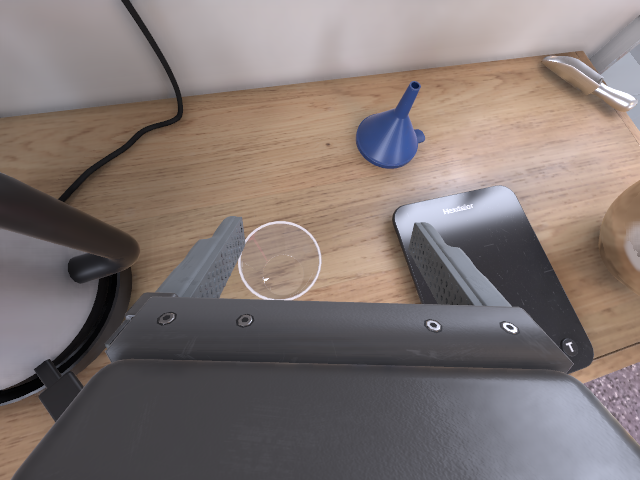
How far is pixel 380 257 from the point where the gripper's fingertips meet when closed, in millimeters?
160

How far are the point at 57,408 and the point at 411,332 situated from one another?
0.282m

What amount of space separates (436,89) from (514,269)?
28.3 centimetres

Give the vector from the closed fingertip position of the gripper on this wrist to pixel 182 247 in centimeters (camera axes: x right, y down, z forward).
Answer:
(-15.6, 1.2, 12.4)

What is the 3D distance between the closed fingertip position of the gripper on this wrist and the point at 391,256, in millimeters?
167

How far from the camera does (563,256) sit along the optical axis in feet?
1.091

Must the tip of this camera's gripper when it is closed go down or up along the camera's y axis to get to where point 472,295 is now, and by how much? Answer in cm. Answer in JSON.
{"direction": "down", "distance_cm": 2.6}

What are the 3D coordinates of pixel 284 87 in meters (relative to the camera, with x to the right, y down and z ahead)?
(-0.050, -0.214, 0.368)

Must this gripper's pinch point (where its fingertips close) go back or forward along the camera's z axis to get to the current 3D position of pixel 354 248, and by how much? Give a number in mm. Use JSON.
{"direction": "forward", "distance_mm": 144}

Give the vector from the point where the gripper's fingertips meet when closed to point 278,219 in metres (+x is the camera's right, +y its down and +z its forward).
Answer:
(-0.054, -0.020, 0.145)

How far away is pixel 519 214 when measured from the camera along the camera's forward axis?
0.323 m

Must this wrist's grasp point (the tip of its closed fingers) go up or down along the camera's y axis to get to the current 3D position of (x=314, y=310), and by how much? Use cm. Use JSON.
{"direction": "down", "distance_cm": 2.4}

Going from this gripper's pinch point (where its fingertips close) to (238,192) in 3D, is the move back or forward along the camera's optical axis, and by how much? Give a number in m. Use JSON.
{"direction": "forward", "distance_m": 0.150}

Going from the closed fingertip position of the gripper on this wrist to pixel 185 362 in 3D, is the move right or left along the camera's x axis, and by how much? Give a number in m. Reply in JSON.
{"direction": "left", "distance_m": 0.035}

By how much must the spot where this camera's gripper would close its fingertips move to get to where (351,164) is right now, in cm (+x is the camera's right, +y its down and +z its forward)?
(3.6, -9.4, 17.8)

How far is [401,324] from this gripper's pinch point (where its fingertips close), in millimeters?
99

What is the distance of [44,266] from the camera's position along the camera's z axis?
192 millimetres

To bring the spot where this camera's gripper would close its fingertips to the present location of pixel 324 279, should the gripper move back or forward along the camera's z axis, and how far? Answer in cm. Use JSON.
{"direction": "forward", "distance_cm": 12.9}

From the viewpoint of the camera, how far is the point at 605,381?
109.0cm

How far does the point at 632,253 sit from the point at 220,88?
0.513m
